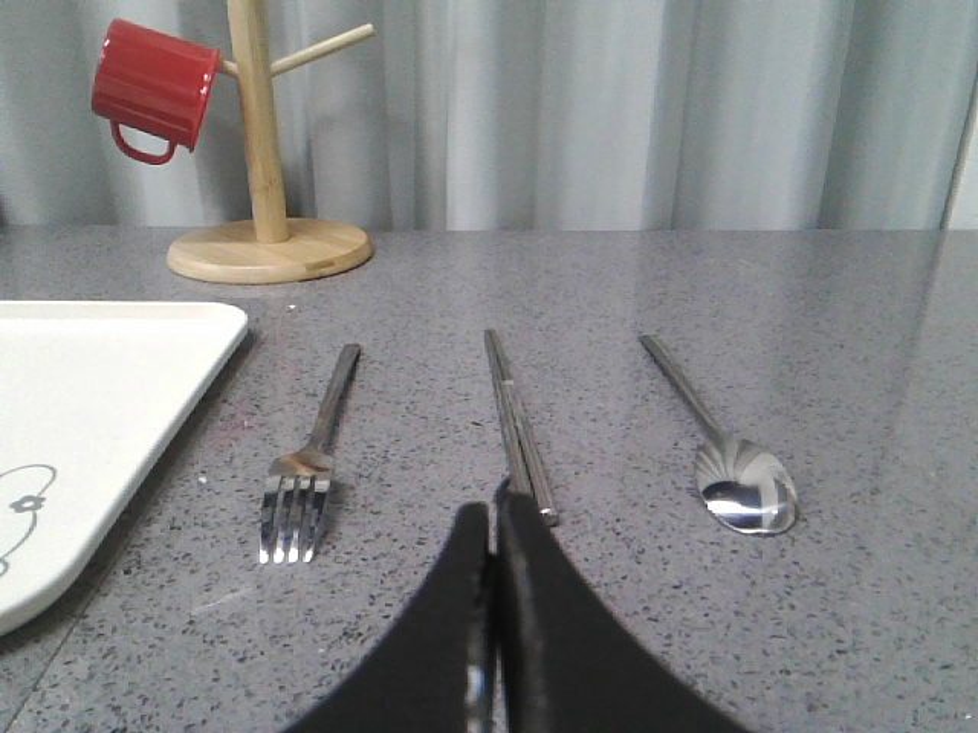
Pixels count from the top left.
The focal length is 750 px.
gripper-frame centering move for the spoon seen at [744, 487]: 98 millimeters to the right, 84 millimeters down
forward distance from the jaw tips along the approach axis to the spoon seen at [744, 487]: 161 millimeters
